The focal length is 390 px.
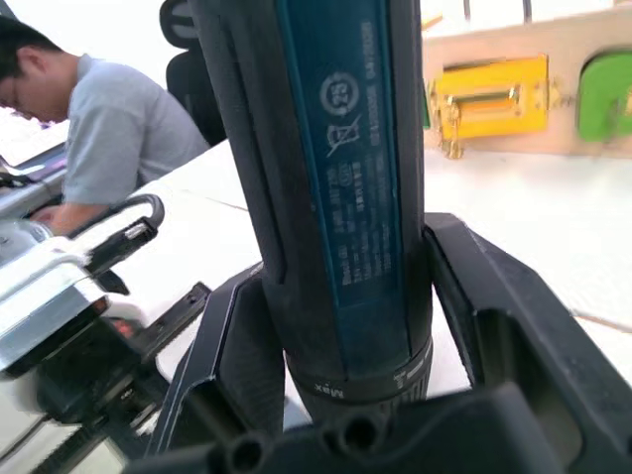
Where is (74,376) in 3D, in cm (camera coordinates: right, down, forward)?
(-8.1, 4.7, 12.9)

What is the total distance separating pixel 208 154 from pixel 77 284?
0.47 metres

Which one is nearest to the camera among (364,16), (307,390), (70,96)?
(364,16)

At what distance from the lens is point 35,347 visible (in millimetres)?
123

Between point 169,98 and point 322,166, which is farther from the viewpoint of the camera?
point 169,98

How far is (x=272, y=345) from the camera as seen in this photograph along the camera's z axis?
8.1cm

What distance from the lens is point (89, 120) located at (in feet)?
2.57

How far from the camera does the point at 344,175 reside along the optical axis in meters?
0.06

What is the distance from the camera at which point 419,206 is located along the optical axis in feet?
0.23

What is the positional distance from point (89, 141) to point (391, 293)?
88.0 cm

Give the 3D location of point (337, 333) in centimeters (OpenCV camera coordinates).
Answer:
(0.4, 1.8, 7.4)

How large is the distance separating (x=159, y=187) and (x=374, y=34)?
18.44 inches

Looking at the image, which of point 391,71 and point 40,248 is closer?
point 391,71

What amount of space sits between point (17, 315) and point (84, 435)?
50mm

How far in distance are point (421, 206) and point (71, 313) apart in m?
0.12

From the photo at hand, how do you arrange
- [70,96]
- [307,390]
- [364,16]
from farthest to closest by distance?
[70,96], [307,390], [364,16]

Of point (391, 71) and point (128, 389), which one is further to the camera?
point (128, 389)

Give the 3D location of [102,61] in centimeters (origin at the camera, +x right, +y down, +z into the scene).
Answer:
(-48.3, -39.6, 86.8)

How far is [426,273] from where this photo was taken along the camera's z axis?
0.254 ft

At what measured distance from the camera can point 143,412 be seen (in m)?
0.14

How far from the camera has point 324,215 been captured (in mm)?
62

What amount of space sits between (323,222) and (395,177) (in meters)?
0.01

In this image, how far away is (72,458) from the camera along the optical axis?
0.457 ft
